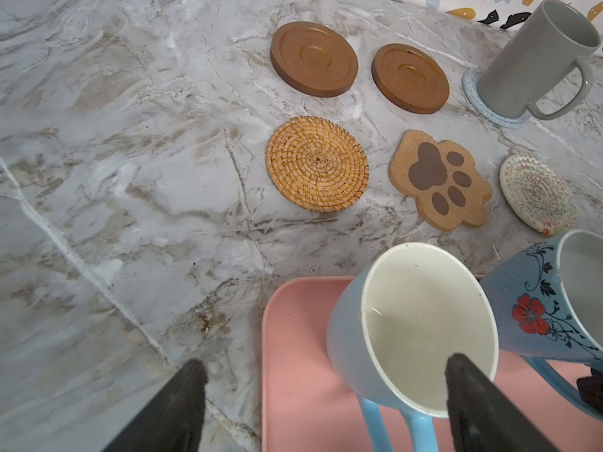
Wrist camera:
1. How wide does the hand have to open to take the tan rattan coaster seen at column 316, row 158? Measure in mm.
The tan rattan coaster seen at column 316, row 158: about 104 mm.
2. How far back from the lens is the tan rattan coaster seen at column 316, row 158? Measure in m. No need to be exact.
The depth is 0.32 m.
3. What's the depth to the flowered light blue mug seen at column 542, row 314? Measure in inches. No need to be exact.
8 in.
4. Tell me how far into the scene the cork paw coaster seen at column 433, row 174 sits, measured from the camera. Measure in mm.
Maybe 359 mm.
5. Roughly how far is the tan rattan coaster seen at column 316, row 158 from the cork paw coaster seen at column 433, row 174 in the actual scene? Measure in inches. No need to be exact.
approx 5 in
